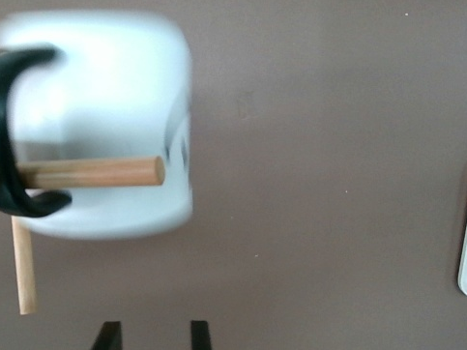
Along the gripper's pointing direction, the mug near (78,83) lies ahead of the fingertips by 1.9 centimeters.
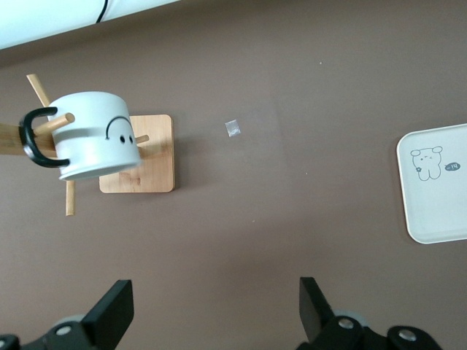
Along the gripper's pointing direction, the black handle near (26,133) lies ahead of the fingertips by 12.4 centimeters.
